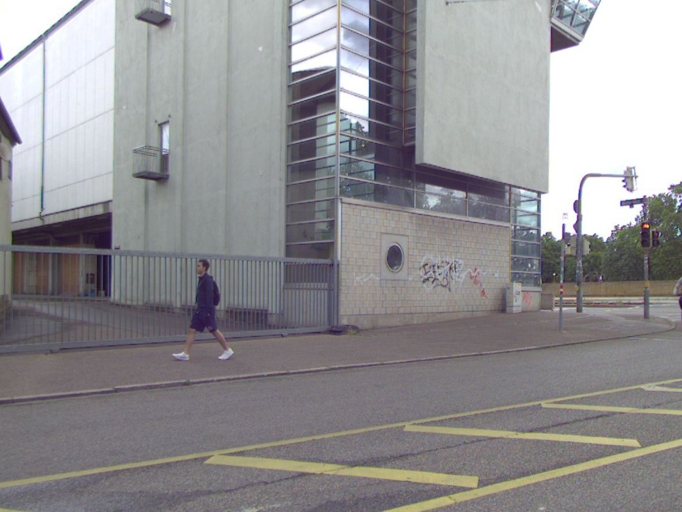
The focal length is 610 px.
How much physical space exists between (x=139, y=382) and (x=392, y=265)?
11.4m

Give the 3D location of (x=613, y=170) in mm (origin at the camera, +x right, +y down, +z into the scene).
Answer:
(12936, -3905, 29209)

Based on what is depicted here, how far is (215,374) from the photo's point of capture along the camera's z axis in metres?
9.73

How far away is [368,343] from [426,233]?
7.97m

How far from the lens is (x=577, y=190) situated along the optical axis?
86.7 feet

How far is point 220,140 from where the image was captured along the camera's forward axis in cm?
2146

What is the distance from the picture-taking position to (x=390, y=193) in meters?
19.7

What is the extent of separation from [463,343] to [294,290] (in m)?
6.43

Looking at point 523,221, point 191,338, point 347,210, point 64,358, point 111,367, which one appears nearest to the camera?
point 111,367

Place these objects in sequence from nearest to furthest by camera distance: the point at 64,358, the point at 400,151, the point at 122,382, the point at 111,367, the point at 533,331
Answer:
1. the point at 122,382
2. the point at 111,367
3. the point at 64,358
4. the point at 533,331
5. the point at 400,151

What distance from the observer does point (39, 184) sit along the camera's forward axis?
38.4 m

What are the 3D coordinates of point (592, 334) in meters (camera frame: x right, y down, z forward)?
(6.40, 1.92, 15.53)

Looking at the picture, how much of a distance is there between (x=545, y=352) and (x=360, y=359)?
3731 mm

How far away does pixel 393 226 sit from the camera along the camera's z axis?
19.5m

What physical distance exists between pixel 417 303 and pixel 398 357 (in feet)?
27.7

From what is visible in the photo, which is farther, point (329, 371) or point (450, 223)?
point (450, 223)

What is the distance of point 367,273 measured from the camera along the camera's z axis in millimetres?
18503

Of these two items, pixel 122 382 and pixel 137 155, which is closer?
pixel 122 382

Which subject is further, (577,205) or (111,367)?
(577,205)

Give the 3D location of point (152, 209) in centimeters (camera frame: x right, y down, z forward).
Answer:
(-770, -182, 2509)

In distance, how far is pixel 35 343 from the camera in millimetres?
11629

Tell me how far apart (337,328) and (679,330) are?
8.92 metres

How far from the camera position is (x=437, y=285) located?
20.9m
